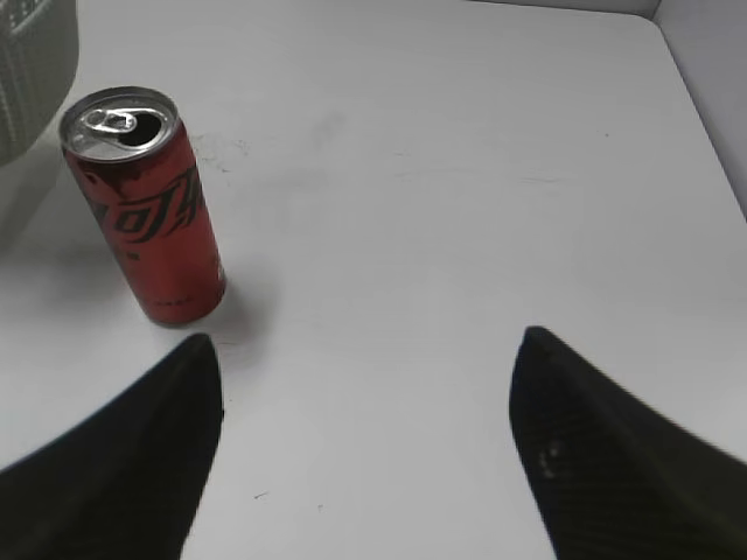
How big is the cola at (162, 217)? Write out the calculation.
Physical size ≈ 14.3 cm
Edge pixels: (99, 91), (209, 312)
Size in the image = sqrt((209 - 99)^2 + (312 - 91)^2) = 247 px
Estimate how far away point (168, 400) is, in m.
0.090
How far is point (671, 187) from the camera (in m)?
0.457
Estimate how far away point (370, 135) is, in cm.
48.3
